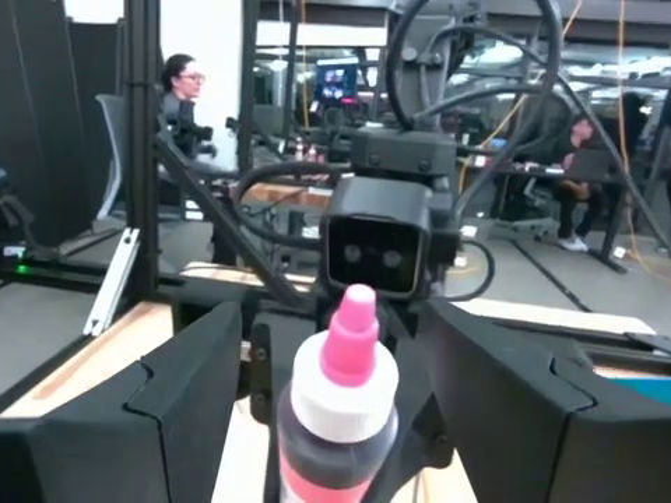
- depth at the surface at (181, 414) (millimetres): 65
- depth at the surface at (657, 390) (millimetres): 449
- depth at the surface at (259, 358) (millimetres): 198
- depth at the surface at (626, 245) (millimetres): 4362
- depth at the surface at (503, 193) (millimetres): 4474
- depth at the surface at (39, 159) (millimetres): 2811
